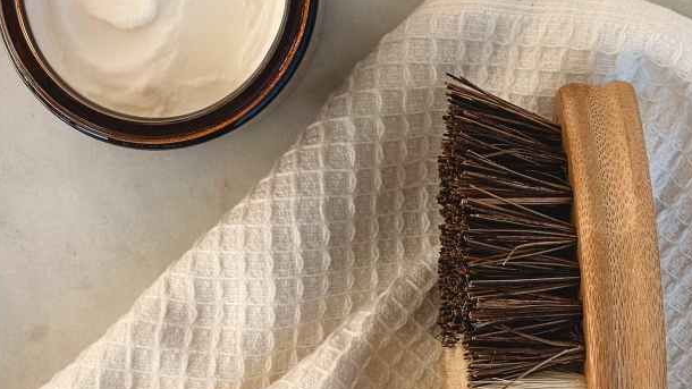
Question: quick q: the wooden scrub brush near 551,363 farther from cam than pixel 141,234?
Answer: no

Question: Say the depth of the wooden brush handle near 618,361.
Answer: 34 cm.

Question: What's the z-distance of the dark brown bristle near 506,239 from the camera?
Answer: I'd say 36 cm.

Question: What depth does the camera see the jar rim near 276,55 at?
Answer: Maybe 39 cm.

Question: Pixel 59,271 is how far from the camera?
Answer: About 44 cm.

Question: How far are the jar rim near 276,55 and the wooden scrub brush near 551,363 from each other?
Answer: It's about 11 cm.

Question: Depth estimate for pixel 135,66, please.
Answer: Looks like 40 cm.

